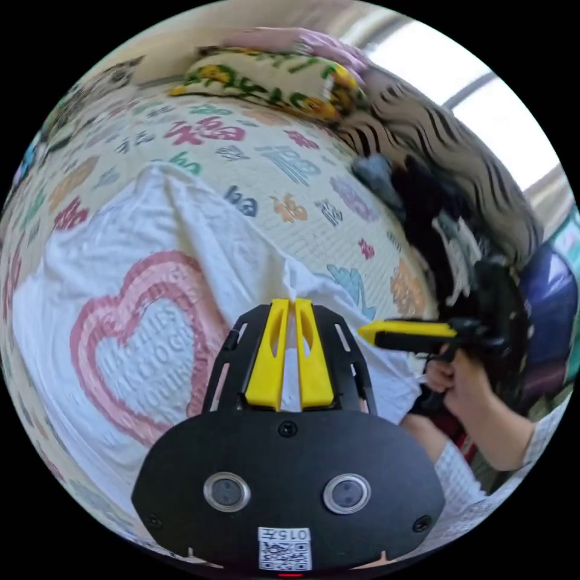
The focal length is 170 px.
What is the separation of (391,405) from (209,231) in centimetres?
44.4

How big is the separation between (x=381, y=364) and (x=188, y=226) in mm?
398

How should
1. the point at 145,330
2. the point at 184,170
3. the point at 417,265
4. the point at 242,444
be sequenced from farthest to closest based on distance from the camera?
the point at 417,265, the point at 184,170, the point at 145,330, the point at 242,444

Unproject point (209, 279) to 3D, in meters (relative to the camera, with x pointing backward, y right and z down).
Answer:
(-0.196, -0.102, -0.020)

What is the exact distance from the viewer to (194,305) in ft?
0.603

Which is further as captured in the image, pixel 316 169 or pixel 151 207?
pixel 316 169

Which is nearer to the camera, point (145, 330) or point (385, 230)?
point (145, 330)

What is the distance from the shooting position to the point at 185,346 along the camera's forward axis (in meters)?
0.167

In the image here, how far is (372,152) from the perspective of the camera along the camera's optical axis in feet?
1.868

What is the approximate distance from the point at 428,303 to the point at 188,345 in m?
0.622

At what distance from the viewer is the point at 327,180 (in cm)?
38.2

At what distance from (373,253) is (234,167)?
1.159ft

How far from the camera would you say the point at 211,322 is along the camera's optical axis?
0.613 feet

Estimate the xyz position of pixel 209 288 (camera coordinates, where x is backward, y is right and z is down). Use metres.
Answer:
(-0.197, -0.102, -0.009)

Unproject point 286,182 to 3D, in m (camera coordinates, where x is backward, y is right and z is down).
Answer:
(-0.311, -0.013, -0.239)

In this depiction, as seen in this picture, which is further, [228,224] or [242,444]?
[228,224]

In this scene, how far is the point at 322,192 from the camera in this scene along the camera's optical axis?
0.352m

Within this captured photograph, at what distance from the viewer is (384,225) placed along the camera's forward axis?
0.440m

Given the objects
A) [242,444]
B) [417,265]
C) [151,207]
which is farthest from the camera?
[417,265]

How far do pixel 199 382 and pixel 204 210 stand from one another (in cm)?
23.5

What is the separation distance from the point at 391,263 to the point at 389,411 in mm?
342

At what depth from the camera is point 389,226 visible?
0.459 meters

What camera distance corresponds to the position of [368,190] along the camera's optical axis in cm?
48.6
